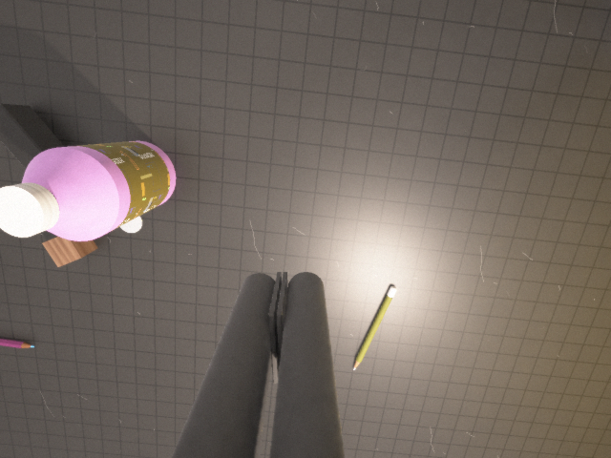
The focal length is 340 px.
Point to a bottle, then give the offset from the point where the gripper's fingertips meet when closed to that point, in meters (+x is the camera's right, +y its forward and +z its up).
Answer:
(87, 190), offset (-0.133, 0.088, 0.053)

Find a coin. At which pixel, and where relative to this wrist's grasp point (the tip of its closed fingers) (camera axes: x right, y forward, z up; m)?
(133,225), offset (-0.170, 0.220, 0.031)

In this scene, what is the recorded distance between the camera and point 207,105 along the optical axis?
12.60 inches

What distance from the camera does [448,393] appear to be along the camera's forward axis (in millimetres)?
413

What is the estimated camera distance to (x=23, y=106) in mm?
312

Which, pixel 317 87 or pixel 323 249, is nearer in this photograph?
pixel 317 87

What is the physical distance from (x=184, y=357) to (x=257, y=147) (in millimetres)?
260

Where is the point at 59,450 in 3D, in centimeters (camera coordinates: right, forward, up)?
(-32.3, 44.6, -29.1)

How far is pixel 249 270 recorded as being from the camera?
36.9 cm

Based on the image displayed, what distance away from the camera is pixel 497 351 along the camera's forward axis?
15.57 inches

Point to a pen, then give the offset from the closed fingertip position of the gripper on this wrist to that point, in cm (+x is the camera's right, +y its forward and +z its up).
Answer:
(375,325), offset (8.7, 24.6, -8.0)

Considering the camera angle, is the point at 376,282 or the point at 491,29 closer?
the point at 491,29

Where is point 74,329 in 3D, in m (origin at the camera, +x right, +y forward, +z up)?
(-0.266, 0.392, -0.116)

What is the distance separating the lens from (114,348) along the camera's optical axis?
39.9cm

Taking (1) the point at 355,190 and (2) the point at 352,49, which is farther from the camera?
(1) the point at 355,190

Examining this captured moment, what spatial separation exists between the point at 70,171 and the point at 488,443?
541 mm

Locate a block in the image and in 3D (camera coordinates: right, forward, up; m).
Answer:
(68,250), at (-0.233, 0.334, -0.021)

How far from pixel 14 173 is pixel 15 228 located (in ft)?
0.65

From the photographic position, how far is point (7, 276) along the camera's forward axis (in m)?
0.37

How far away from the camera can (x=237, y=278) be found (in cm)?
37.1

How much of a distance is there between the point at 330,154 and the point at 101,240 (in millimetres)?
257
